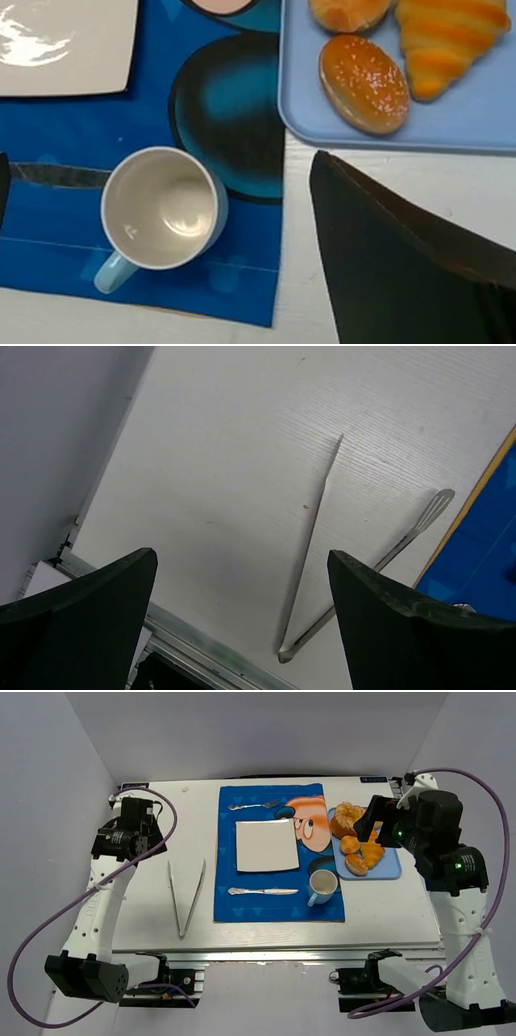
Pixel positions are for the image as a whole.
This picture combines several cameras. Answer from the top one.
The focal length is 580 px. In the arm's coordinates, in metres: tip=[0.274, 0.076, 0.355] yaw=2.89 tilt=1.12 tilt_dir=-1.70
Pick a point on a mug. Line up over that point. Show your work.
Mug: pixel (162, 210)
Going straight down, the gripper lands at: (277, 208)
Offset right in the picture: about -0.092 m
Offset up in the picture: about -0.002 m
Picture right, in the arm's axes = (cos(yaw), sin(yaw)) = (cos(2.89), sin(2.89)) = (-0.969, 0.249)
Picture up, in the arm's axes = (-sin(yaw), cos(yaw)) = (-0.249, -0.969)
Move = offset right * picture right + offset up * picture up = -0.092 * (-0.969, 0.249) + (-0.002) * (-0.249, -0.969) = (0.090, -0.021) m
Goal = tip + move = (0.274, 0.076) + (0.090, -0.021) = (0.364, 0.055) m
Length of the move = sqrt(0.090^2 + (-0.021)^2) = 0.092 m
Lined up to begin with (within 0.02 m)? 0.092 >= 0.02, so no
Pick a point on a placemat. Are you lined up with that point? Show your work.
Placemat: pixel (219, 56)
Going straight down, the gripper lands at: (277, 208)
Offset right in the picture: about -0.047 m
Offset up in the picture: about 0.130 m
Picture right, in the arm's axes = (cos(yaw), sin(yaw)) = (cos(2.89), sin(2.89)) = (-0.969, 0.249)
Picture up, in the arm's axes = (-sin(yaw), cos(yaw)) = (-0.249, -0.969)
Move = offset right * picture right + offset up * picture up = -0.047 * (-0.969, 0.249) + 0.130 * (-0.249, -0.969) = (0.013, -0.138) m
Goal = tip + move = (0.274, 0.076) + (0.013, -0.138) = (0.287, -0.062) m
Length of the move = sqrt(0.013^2 + (-0.138)^2) = 0.139 m
Lined up (within 0.02 m)? 0.139 >= 0.02, so no
